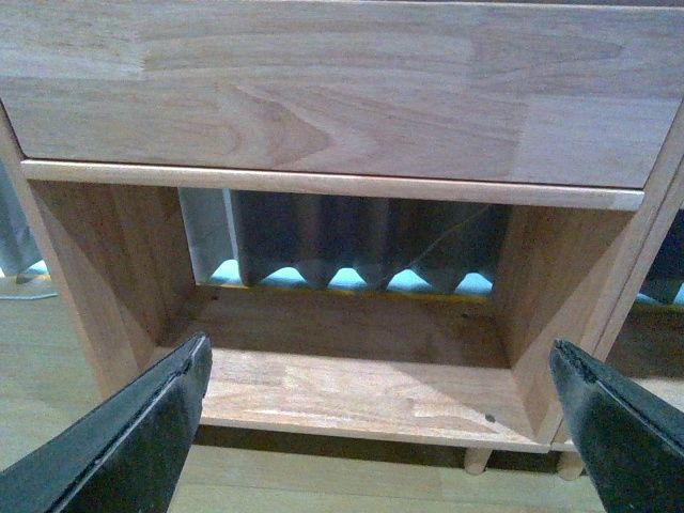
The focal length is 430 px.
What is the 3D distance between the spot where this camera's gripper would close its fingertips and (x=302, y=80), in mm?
280

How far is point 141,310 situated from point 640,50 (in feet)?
2.092

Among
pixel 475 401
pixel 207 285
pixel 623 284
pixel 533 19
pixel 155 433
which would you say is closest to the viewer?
pixel 155 433

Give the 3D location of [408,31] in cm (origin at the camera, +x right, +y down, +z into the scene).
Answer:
(4.8, -16.5, 30.2)

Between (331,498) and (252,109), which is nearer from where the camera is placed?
(252,109)

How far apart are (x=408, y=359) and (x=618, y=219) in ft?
1.237

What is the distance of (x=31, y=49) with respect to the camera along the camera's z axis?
1.089ft

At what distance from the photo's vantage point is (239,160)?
1.209 ft

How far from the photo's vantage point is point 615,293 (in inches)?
16.13

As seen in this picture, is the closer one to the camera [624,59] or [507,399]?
[624,59]

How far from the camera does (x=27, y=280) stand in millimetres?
1037

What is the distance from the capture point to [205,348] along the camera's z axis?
9.9 cm

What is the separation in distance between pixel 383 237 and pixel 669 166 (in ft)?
1.570

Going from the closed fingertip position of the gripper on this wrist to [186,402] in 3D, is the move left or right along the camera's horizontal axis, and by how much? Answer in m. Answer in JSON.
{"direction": "left", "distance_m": 0.041}

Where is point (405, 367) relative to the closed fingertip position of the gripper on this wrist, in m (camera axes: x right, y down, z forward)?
(0.090, 0.140, 0.558)

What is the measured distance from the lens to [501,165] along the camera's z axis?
35.3 cm

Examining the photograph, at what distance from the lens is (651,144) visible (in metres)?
0.331

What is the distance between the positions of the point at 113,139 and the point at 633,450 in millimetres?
409

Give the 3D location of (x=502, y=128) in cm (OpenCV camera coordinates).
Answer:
(12.7, -10.6, 33.5)

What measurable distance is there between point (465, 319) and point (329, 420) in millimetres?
335

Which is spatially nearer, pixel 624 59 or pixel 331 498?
pixel 624 59

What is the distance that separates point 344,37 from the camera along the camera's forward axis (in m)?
0.308

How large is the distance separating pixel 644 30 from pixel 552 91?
0.213 ft

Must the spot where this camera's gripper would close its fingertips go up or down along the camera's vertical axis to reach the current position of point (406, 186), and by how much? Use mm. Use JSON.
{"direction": "up", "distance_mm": 87}

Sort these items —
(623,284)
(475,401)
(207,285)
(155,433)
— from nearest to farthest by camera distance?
(155,433), (623,284), (475,401), (207,285)

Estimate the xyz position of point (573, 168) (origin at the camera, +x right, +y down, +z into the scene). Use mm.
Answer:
(190, -77, 348)

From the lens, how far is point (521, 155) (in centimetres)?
34.6
